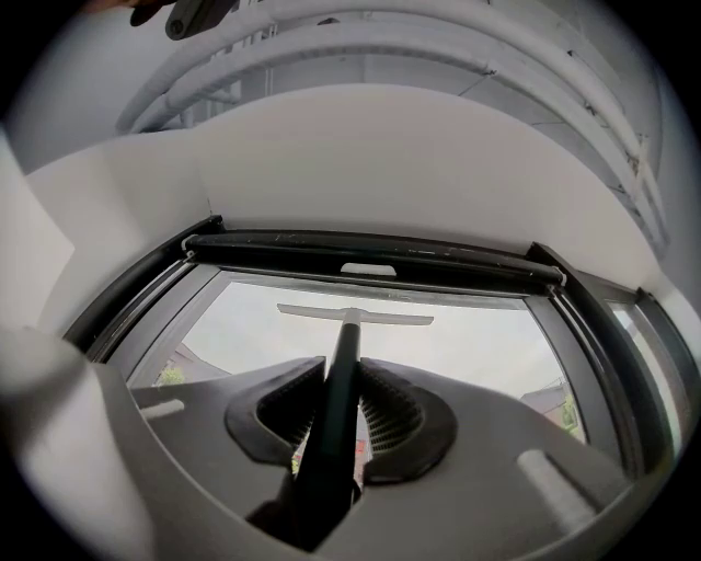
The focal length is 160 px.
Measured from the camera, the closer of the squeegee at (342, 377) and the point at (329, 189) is the squeegee at (342, 377).
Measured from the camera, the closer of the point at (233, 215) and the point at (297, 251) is the point at (297, 251).
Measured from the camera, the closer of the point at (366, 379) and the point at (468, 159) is the point at (366, 379).
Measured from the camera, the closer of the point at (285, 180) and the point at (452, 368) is the point at (452, 368).
